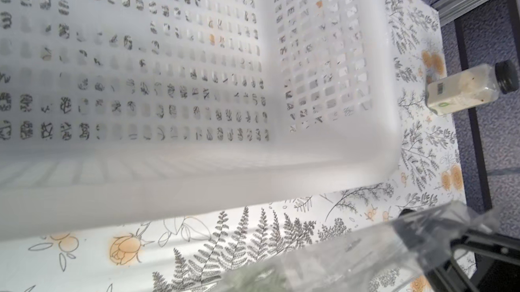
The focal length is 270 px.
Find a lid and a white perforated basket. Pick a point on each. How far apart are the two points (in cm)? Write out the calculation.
Lid: at (507, 77), depth ≈ 35.6 cm
White perforated basket: at (123, 72), depth ≈ 19.2 cm
Difference in the image plane ≈ 43.1 cm
Depth difference = 35.6 - 19.2 = 16.4 cm
Total distance = sqrt(difference in the image plane^2 + depth difference^2) = sqrt(43.1^2 + 16.4^2) = 46.1 cm
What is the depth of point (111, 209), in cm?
9.1
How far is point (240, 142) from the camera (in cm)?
23.6
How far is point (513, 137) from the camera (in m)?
0.467
